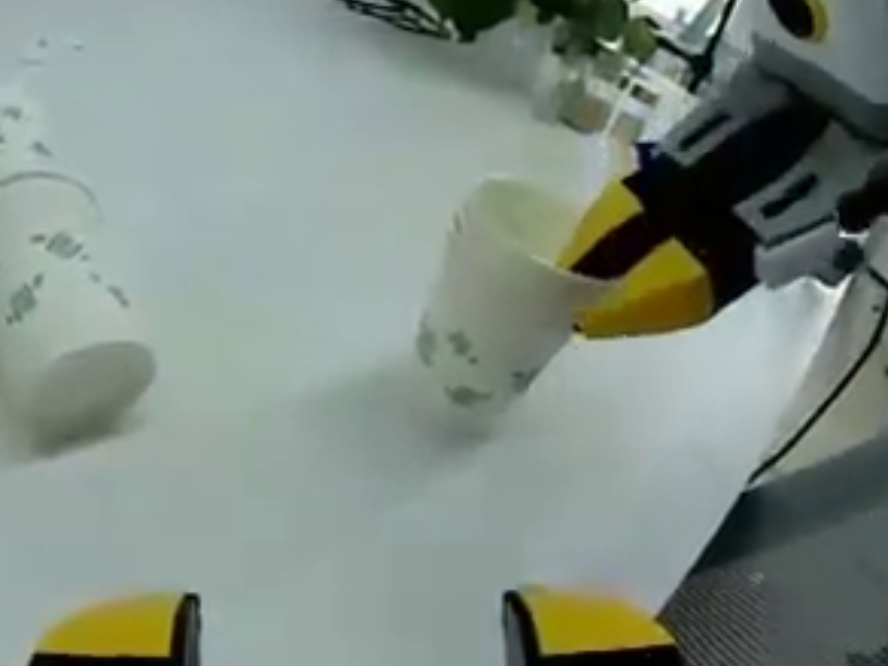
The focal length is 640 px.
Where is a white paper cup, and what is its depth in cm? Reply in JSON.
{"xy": [500, 314], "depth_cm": 24.7}
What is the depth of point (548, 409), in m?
0.34
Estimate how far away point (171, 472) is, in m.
0.23
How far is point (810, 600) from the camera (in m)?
0.24
